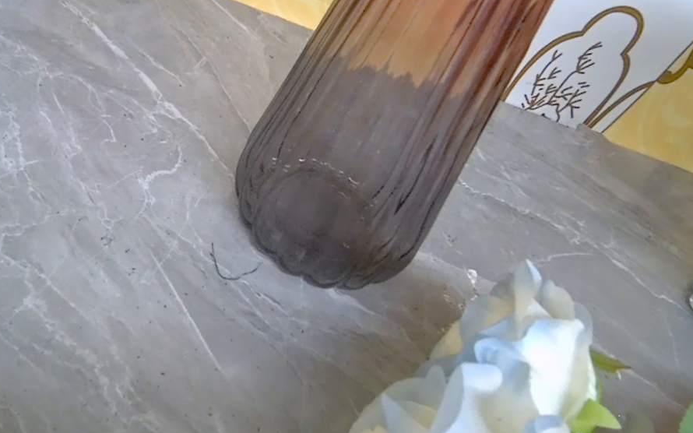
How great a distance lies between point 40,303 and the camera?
0.635 feet

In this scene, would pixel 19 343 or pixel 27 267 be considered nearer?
pixel 19 343

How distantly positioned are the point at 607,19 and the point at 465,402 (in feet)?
1.460

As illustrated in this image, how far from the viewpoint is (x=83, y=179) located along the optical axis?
24.6cm

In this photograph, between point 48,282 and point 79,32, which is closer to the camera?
point 48,282

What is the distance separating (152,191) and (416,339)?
151mm

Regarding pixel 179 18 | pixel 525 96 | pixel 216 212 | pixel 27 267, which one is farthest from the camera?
pixel 525 96

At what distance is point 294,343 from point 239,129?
5.69 inches

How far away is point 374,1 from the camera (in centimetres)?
20.6

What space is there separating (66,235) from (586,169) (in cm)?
41.6

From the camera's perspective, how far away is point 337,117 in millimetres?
225

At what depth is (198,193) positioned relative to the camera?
276mm

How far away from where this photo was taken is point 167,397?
0.646 feet

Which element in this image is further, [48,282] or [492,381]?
[48,282]

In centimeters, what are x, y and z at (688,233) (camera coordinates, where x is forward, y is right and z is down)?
(48.7, 24.4, 1.2)

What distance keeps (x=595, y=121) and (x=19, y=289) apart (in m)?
0.539

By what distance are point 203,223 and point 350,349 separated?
0.092 m

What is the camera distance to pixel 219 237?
264mm

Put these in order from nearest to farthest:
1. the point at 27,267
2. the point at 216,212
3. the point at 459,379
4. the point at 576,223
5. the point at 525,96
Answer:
the point at 459,379
the point at 27,267
the point at 216,212
the point at 576,223
the point at 525,96

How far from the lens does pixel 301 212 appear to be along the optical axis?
249mm

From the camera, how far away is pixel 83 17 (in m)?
0.337

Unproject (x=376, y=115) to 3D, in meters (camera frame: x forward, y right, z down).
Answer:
(0.222, 0.010, -0.038)

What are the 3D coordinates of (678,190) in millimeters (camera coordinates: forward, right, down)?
(540, 264, -21)
